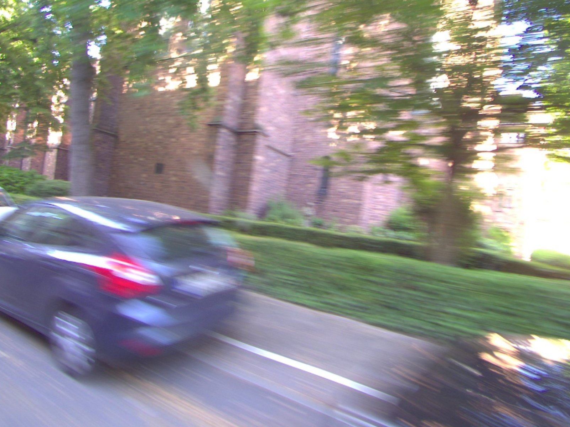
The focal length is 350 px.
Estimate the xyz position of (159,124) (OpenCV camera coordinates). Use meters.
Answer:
(-6.94, -4.72, 19.60)

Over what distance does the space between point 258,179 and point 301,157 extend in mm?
4777

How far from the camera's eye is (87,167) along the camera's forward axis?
34.4 feet

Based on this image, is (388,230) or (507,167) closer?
(507,167)

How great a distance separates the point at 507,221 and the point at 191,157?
2688 centimetres

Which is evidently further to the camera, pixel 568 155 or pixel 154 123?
pixel 154 123

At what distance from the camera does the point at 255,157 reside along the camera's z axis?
16074 millimetres

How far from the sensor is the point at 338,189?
1899 centimetres

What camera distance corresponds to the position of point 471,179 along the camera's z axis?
8748 mm

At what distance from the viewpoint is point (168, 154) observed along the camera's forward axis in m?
19.1

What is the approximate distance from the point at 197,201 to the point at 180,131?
3.94 meters

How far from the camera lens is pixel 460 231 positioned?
410 inches

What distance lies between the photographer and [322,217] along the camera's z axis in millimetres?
19330

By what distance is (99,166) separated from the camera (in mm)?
21063

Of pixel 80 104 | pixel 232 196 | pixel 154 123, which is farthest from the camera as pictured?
pixel 154 123

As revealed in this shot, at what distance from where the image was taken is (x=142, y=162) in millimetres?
20156

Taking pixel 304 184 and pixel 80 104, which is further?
pixel 304 184

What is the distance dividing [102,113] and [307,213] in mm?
13723

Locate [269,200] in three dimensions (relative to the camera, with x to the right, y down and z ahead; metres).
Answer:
(-0.79, -0.63, 18.26)

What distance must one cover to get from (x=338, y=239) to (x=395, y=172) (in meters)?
3.65

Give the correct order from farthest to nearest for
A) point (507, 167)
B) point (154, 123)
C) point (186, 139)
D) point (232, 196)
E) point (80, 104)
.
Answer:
point (154, 123) > point (186, 139) > point (232, 196) > point (80, 104) > point (507, 167)

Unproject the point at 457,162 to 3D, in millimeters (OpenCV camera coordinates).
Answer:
(3186, -906, 6507)

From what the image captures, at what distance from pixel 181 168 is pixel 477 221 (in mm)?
14072
